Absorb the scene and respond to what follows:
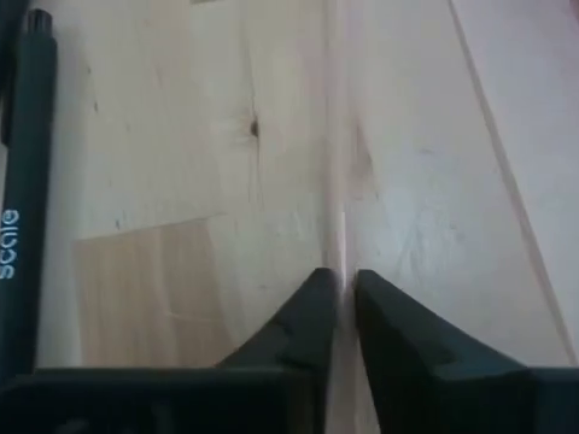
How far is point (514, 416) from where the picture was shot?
0.125ft

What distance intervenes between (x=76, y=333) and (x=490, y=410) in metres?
0.095

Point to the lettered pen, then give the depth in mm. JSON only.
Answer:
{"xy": [17, 217], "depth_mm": 97}

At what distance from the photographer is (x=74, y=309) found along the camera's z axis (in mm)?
101

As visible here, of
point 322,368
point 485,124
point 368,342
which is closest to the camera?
point 322,368

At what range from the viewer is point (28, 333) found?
0.094m

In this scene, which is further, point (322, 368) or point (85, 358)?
point (85, 358)

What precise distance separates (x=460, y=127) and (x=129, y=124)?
3.73 inches

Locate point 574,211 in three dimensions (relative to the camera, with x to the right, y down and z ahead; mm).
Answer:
(79, -2, 104)

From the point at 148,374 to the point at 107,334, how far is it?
73 millimetres

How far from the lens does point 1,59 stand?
0.113m

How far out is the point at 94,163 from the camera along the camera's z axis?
111mm

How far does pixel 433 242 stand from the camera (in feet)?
0.339

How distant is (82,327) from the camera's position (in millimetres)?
100

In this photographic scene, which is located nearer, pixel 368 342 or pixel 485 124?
pixel 368 342

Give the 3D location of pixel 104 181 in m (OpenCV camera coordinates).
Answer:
(-0.051, -0.010, 0.110)

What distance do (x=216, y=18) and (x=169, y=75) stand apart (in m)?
0.025

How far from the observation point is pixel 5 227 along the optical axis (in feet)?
0.316
